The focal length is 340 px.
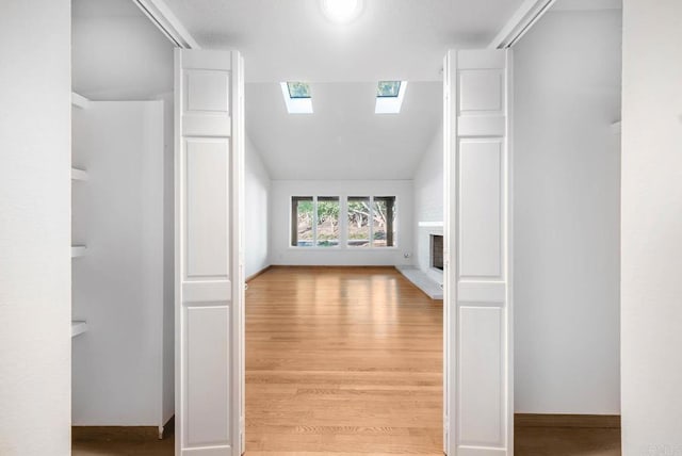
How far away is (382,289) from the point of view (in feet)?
21.2

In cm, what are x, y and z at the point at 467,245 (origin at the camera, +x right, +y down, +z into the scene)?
(72, 10, 191)

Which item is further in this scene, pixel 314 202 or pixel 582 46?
pixel 314 202

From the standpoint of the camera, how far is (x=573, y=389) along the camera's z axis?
7.20 feet

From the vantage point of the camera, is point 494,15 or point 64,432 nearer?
point 64,432

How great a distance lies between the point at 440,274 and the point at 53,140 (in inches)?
269

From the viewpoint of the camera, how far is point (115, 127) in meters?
2.08

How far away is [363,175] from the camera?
9.50 meters

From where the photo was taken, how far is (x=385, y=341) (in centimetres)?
363

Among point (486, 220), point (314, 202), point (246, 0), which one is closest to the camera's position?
point (246, 0)

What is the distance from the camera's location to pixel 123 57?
2172 millimetres

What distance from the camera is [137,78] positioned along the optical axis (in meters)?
2.17

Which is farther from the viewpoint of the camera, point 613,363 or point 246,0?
point 613,363

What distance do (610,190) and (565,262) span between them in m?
0.55

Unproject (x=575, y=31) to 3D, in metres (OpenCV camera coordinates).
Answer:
(1.52, -1.27, 2.17)

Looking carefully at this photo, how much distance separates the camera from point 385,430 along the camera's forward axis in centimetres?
212

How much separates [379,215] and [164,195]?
324 inches

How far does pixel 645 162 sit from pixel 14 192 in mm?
1649

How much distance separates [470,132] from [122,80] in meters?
2.20

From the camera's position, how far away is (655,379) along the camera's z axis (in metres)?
0.91

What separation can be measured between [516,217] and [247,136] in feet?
21.3

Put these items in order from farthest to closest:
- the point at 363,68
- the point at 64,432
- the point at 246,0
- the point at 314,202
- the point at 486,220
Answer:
1. the point at 314,202
2. the point at 363,68
3. the point at 486,220
4. the point at 246,0
5. the point at 64,432

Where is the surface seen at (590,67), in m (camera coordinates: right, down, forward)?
(1.62, -1.04, 2.18)
